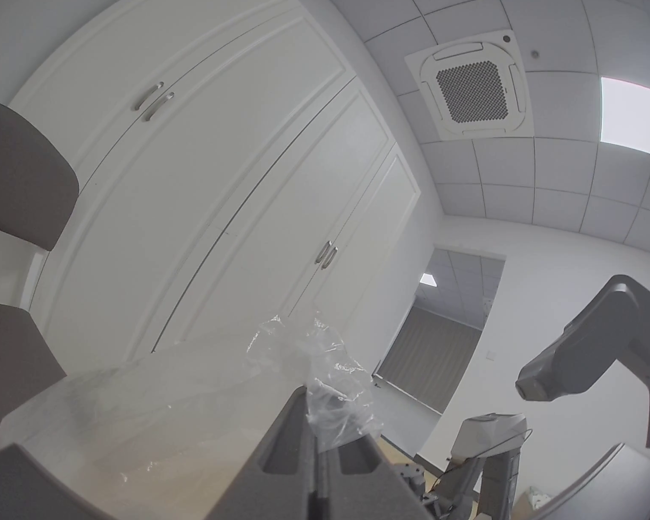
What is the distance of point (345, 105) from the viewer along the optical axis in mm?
838

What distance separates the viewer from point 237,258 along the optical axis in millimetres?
683

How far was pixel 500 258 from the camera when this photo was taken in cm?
221.1

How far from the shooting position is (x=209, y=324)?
2.142ft

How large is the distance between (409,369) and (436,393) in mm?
1078

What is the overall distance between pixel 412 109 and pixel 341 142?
1674 mm

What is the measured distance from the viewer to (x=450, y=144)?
1989 millimetres

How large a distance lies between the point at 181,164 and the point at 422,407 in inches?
265.18

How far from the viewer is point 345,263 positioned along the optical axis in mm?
1006

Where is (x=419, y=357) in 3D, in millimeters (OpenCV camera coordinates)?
(2890, 2925, 6032)

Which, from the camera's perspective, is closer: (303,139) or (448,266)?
(303,139)

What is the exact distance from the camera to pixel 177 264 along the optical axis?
56.3 cm

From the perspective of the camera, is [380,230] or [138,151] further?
[380,230]

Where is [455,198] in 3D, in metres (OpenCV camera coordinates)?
(1.680, -0.807, 2.582)

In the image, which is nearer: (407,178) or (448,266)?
(407,178)

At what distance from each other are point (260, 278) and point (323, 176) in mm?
457

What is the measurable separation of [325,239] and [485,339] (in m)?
2.104

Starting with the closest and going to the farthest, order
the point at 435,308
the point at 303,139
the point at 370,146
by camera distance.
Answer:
the point at 303,139
the point at 370,146
the point at 435,308

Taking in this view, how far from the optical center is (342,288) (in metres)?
1.028

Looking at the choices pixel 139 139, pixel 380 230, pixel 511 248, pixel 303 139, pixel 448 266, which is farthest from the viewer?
pixel 448 266

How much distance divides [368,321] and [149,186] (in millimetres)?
2097

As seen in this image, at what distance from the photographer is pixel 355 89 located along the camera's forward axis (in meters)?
0.857

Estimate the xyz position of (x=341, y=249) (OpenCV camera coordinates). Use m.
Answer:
(0.072, -0.048, 0.971)
